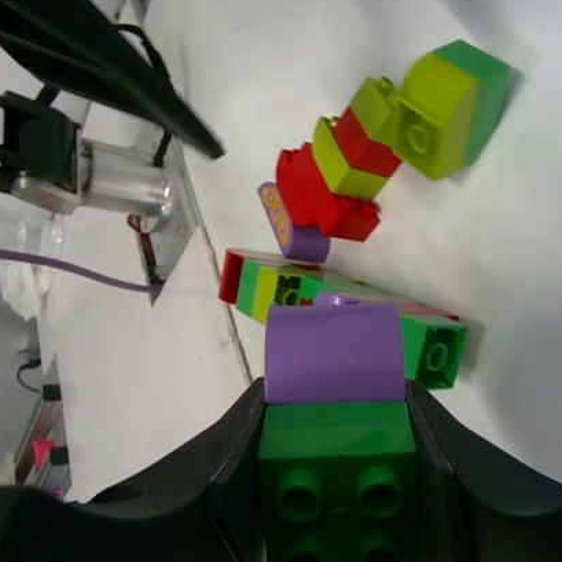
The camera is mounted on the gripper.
how wide would u say the purple brick at pixel (330, 353) is
Report lengths in inches. Return JSON.
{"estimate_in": 1.2}
Tell me how far into the scene the green brick at pixel (335, 463) sits, measured from the camera. Report lengths in inches. Return JSON.
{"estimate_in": 4.1}
